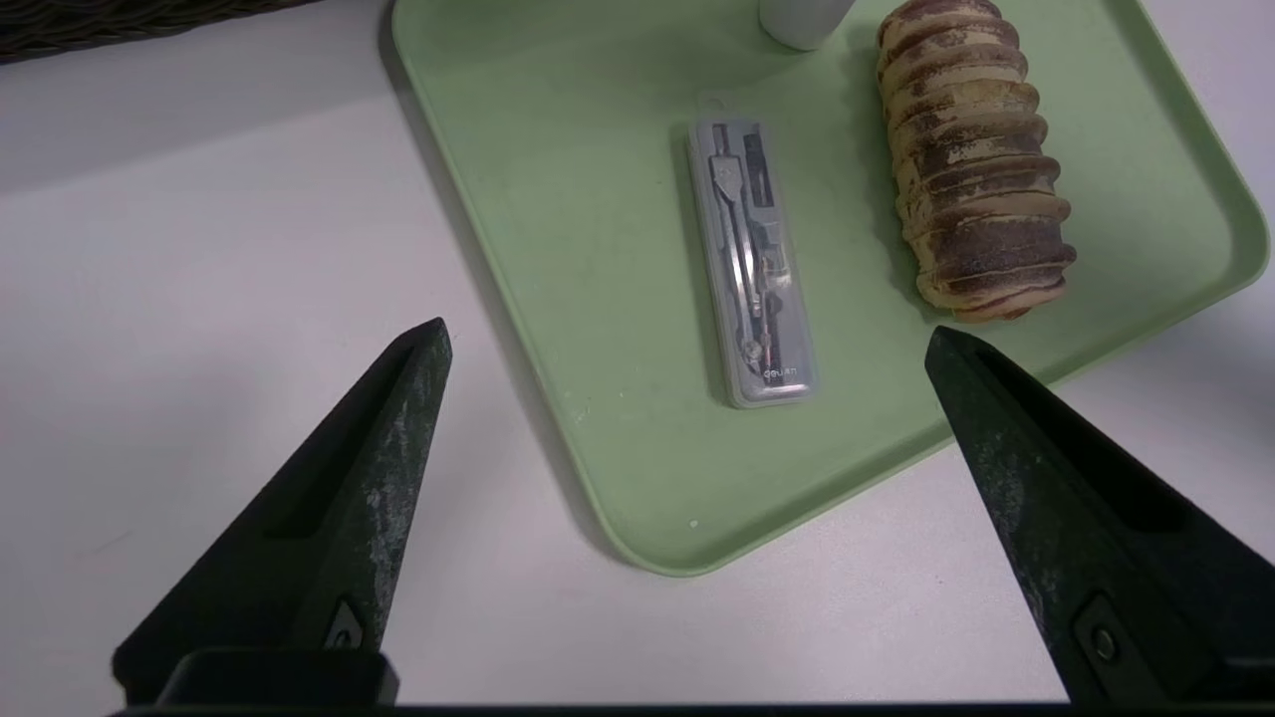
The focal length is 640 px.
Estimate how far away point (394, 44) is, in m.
0.263
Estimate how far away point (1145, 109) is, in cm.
34.3
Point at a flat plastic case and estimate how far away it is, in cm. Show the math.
Position in the image: (751, 260)
Edge pixels: (727, 118), (775, 400)
Apparent span = sqrt((775 - 727)^2 + (400 - 118)^2) = 286 px
Actual span ≈ 12.0 cm
Depth = focal length * actual span / apparent span = 640 * 12.0 / 286 = 26.9 cm
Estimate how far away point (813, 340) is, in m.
0.272
